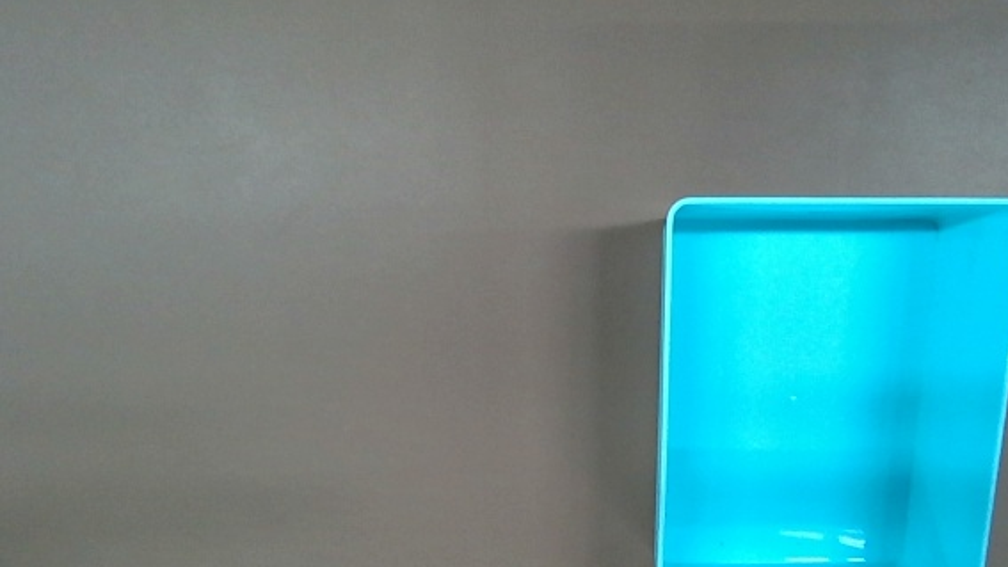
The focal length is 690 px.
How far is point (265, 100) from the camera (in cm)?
53.6
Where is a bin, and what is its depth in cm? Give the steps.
Position in the image: (996, 418)
Edge pixels: (660, 414), (1005, 422)
Apparent size = √((1005 − 660)² + (422 − 414)²) = 345 px
Real size ≈ 25.2 cm
Distance from the camera = focal length × real size ÷ apparent size = 690 × 25.2 ÷ 345 = 50.4 cm
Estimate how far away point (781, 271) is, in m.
0.556
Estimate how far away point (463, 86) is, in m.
0.532
